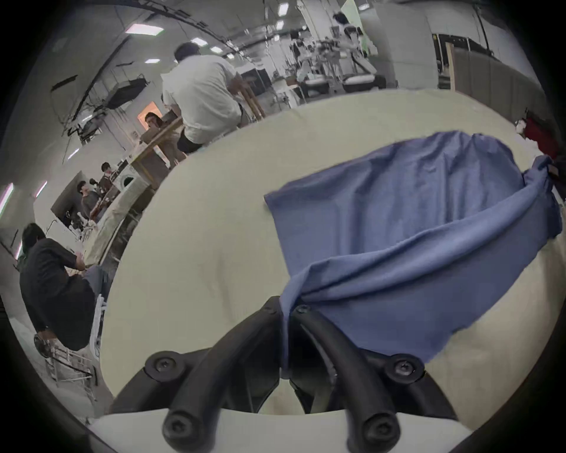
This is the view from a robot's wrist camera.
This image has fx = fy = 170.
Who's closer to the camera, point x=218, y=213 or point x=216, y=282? Point x=216, y=282
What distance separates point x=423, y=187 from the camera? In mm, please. 179 millimeters
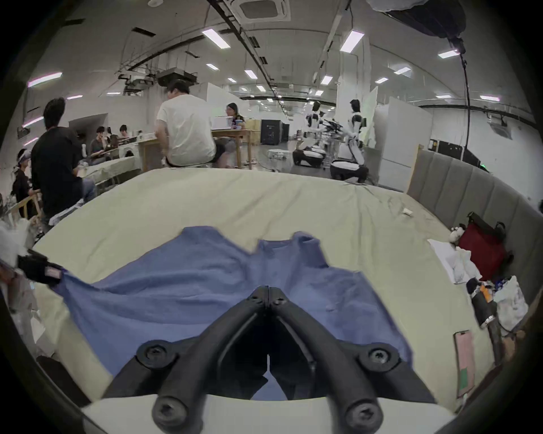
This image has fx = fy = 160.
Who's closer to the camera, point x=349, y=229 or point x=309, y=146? Point x=349, y=229
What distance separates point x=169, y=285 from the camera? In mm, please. 240 millimeters
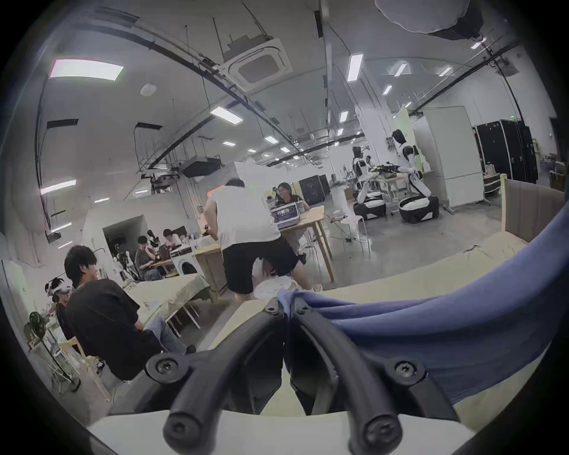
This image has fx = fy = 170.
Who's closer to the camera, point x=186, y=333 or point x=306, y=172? Point x=186, y=333
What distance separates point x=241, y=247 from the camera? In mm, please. 1152 millimeters
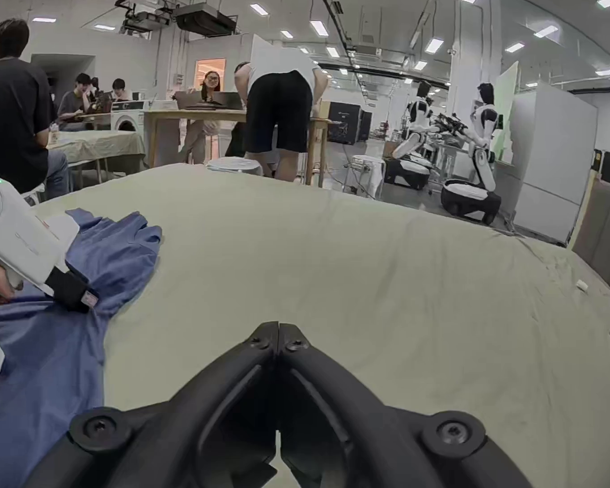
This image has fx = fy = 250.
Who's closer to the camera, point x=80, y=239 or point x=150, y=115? Point x=80, y=239
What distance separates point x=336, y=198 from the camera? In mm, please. 905 millimeters
